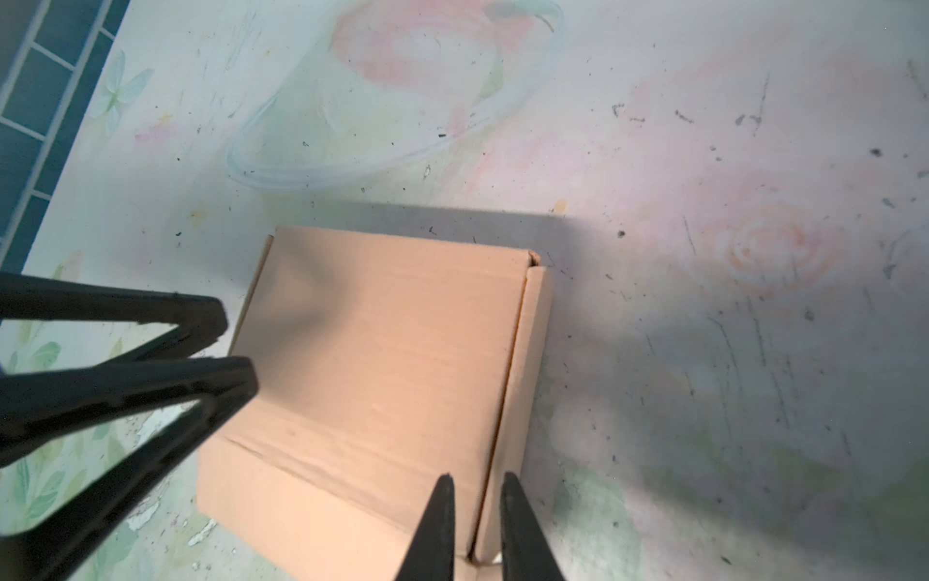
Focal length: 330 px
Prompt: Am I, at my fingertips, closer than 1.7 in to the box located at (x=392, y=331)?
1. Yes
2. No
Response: 2.

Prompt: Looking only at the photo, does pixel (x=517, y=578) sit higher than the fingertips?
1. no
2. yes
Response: 1.

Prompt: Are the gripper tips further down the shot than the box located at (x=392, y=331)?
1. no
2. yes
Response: 2.

